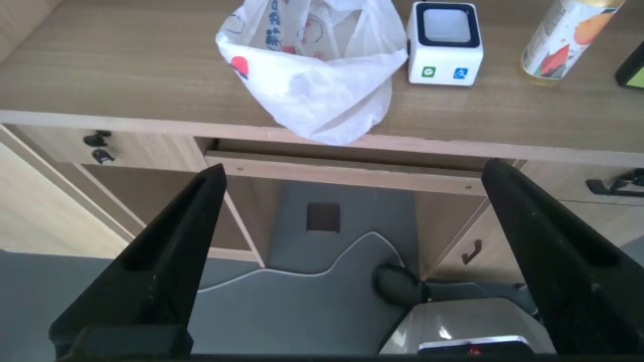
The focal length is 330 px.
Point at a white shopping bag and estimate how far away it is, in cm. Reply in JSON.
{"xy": [320, 80], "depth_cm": 39.7}
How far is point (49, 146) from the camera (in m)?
0.57
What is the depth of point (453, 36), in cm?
47.2
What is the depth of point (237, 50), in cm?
38.9
